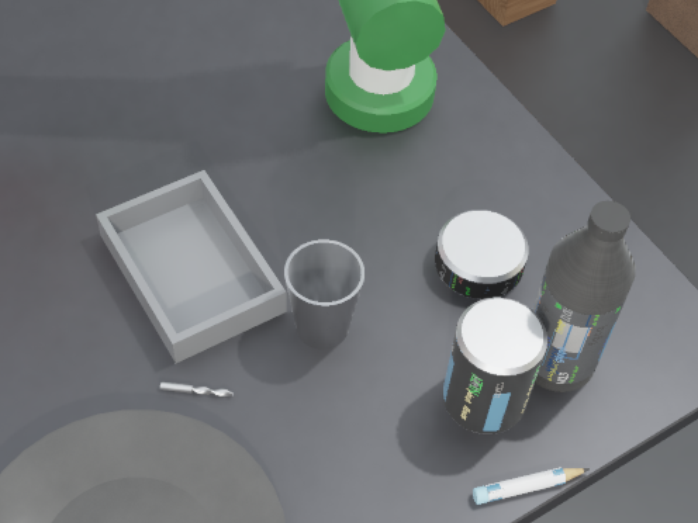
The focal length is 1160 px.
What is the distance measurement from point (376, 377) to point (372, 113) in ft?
0.952

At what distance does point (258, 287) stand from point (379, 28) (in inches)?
10.49

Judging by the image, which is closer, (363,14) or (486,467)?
(486,467)

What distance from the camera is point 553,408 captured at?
1.015 m

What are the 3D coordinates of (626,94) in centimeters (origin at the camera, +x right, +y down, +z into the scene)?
(52.8, -31.7, 220.1)

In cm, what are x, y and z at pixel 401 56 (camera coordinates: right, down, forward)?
(5.1, -19.8, 112.0)

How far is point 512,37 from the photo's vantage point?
2.279 meters

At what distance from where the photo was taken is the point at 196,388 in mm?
1006

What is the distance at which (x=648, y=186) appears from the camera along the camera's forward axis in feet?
6.795

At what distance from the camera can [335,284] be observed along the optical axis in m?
1.039

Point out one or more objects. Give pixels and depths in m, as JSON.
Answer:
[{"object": "can", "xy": [480, 255], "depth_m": 1.066}, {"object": "bottle", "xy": [583, 297], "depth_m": 0.906}]

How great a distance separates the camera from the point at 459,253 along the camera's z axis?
1066mm

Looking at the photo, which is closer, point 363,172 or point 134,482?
point 134,482

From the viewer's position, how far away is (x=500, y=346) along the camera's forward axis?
3.021 feet

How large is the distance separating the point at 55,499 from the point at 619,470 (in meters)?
1.039

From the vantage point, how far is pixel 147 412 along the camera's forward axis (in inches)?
38.24

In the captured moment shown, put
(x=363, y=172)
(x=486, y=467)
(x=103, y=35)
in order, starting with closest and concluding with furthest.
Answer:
1. (x=486, y=467)
2. (x=363, y=172)
3. (x=103, y=35)

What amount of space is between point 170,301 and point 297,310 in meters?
0.137
